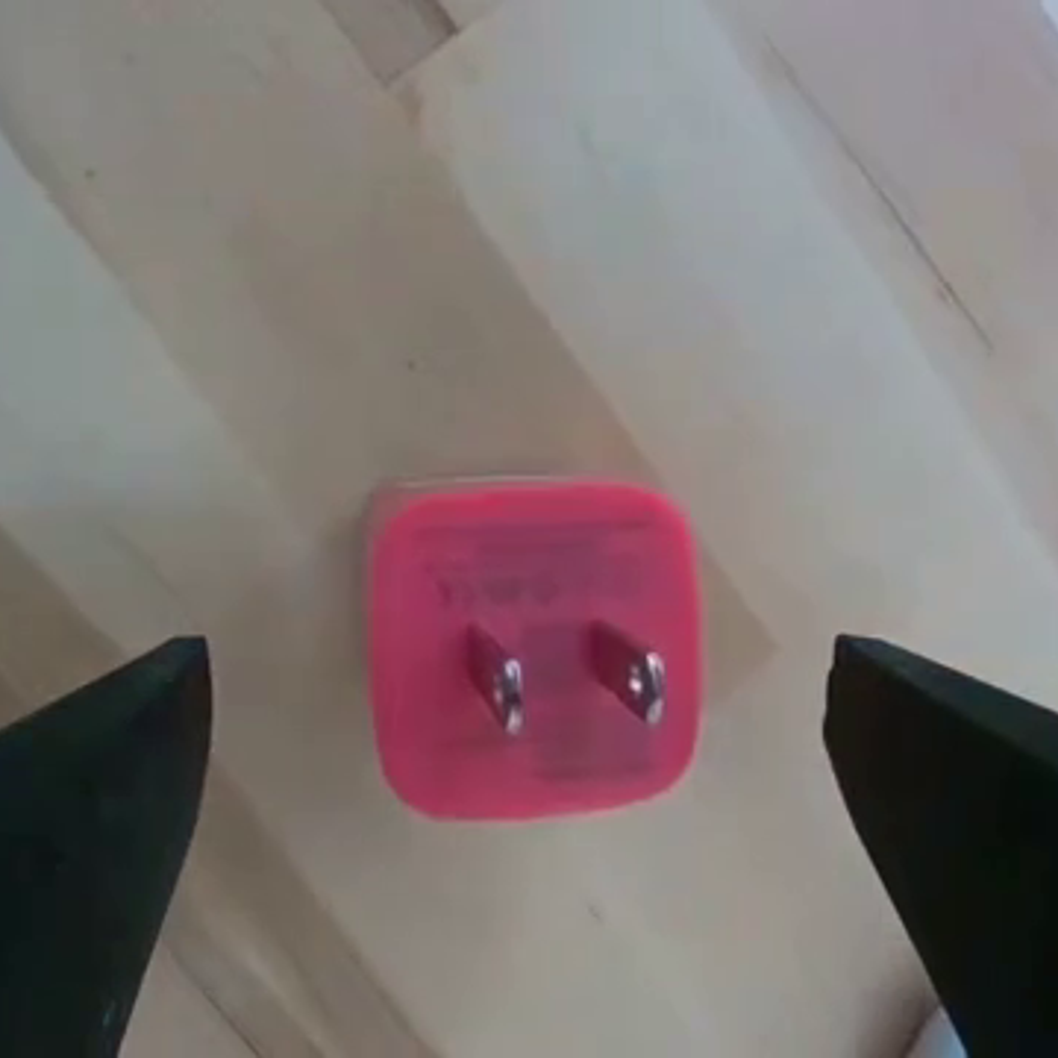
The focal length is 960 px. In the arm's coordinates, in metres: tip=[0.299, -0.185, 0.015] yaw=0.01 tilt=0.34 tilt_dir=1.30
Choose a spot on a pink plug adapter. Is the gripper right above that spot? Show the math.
Pink plug adapter: pixel (536, 645)
Going straight down, the gripper lands at: (543, 684)
Gap right in the image ≈ -0.004 m
Gap up in the image ≈ 0.006 m
Image right, in the arm's axes = (cos(yaw), sin(yaw)) = (cos(0.01), sin(0.01)) = (1.000, 0.010)
Image up, in the arm's axes = (-sin(yaw), cos(yaw)) = (-0.010, 1.000)
Move = gap right * image right + gap up * image up = -0.004 * (1.000, 0.010) + 0.006 * (-0.010, 1.000) = (-0.004, 0.006) m
Target = tip + move = (0.299, -0.185) + (-0.004, 0.006) = (0.295, -0.179) m
Distance to move = sqrt((-0.004)^2 + 0.006^2) = 0.007 m
Lined up (within 0.02 m)? 0.007 < 0.02, so yes
